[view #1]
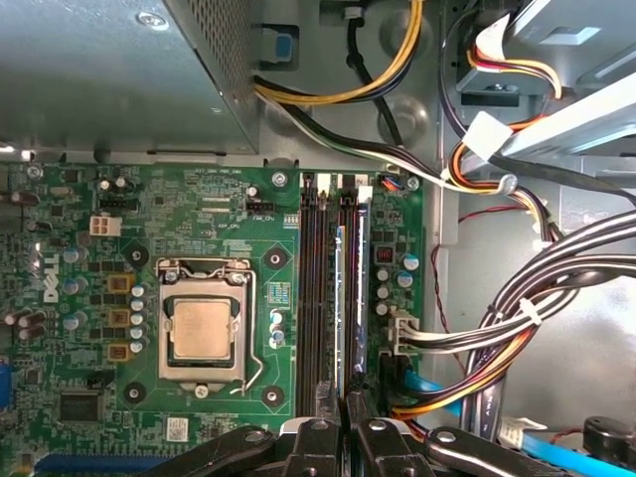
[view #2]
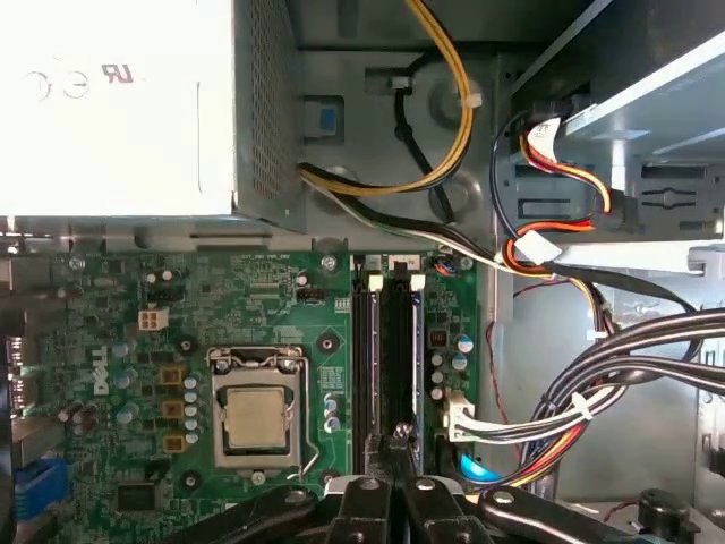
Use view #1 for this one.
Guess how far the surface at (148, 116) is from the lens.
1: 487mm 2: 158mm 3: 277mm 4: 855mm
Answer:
2
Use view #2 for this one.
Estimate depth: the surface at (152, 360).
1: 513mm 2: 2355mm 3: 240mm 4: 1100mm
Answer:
3
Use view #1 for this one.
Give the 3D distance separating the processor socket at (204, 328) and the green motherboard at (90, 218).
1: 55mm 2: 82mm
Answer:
2
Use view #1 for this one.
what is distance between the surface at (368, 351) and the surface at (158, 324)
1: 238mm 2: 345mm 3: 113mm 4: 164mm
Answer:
3
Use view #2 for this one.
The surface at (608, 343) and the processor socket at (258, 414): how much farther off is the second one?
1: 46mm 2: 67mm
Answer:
1
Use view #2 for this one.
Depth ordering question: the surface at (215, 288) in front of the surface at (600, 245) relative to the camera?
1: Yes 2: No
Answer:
2
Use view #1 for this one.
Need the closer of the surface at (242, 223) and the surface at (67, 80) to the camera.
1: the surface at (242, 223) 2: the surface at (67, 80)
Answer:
2
